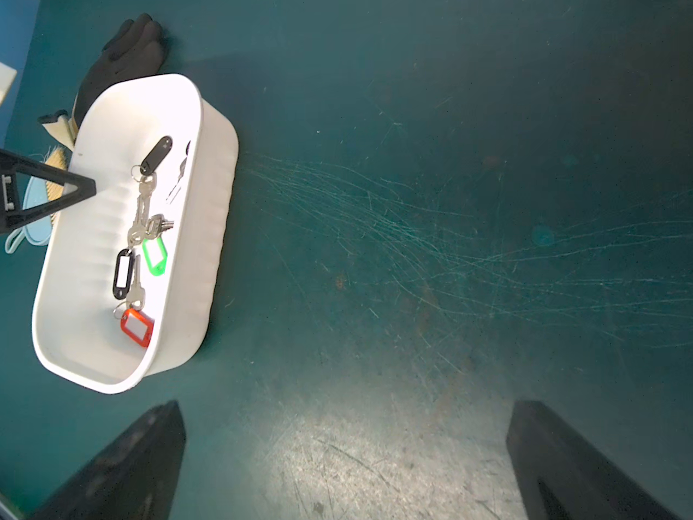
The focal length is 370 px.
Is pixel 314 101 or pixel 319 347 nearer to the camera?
pixel 319 347

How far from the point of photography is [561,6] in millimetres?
236

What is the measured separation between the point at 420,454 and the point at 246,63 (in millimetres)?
358

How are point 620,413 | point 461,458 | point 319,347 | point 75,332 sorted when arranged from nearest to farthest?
point 620,413, point 461,458, point 319,347, point 75,332

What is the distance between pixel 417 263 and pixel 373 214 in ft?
0.162

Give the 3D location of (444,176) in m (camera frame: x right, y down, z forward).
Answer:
(0.069, -0.056, 0.259)

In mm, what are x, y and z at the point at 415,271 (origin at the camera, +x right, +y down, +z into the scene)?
(48, 6, 260)

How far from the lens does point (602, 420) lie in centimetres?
20.8

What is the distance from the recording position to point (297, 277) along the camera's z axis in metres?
0.303

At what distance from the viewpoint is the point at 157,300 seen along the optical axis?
14.45 inches

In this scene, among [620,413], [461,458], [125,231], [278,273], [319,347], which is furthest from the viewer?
[125,231]

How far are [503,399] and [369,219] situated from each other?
140 mm

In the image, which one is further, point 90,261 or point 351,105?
point 90,261

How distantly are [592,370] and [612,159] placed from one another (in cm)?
11.3

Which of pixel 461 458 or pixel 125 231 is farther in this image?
pixel 125 231

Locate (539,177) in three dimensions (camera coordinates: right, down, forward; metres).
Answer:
(0.122, -0.050, 0.232)

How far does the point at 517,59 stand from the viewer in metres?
0.245

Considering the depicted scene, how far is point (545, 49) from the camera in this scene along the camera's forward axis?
0.780 feet

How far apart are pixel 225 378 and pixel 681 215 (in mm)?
331

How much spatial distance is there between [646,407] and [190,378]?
1.085 ft

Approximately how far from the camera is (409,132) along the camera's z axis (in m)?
0.274

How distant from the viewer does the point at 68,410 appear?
416 millimetres

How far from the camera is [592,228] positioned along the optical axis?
217mm
